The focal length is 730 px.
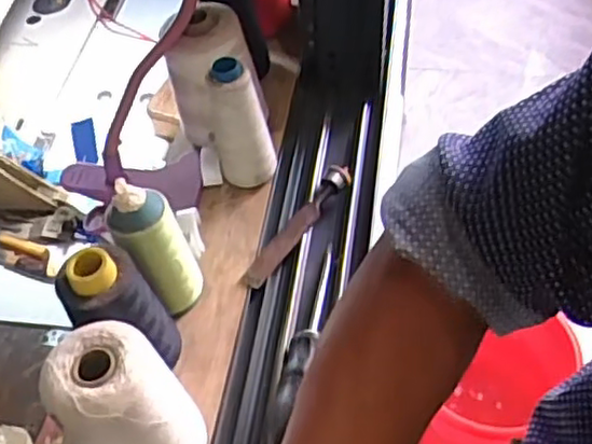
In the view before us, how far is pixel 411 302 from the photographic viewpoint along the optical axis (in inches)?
14.30

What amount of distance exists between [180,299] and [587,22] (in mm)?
2131

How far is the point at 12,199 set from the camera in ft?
3.032

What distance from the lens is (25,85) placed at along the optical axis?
109.1cm

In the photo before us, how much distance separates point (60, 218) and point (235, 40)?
0.425m

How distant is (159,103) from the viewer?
38.07 inches

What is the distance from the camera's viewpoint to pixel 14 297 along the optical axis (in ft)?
2.755

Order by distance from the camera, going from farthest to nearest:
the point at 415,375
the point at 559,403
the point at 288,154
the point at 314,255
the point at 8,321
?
the point at 8,321 → the point at 288,154 → the point at 314,255 → the point at 559,403 → the point at 415,375

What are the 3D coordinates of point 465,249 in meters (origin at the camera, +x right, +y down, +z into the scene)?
(0.080, 0.013, 0.343)

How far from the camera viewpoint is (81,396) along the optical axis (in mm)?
363

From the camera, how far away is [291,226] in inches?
21.87

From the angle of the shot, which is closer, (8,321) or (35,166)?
(8,321)

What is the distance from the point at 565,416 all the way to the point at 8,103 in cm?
85.4

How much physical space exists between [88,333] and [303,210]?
8.73 inches

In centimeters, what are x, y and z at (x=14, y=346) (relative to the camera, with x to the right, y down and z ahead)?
(-30.4, 13.5, 78.8)

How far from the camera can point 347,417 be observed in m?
0.346

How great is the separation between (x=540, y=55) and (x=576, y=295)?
6.506 feet

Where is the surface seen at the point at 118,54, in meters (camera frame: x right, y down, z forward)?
(-0.256, -0.241, 1.045)

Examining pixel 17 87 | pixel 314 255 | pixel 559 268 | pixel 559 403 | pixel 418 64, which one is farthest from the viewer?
pixel 418 64

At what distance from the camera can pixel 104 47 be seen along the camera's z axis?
103.3cm

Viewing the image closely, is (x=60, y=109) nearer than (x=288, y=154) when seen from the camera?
No

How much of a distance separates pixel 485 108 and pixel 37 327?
57.66 inches

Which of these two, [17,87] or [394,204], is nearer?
[394,204]
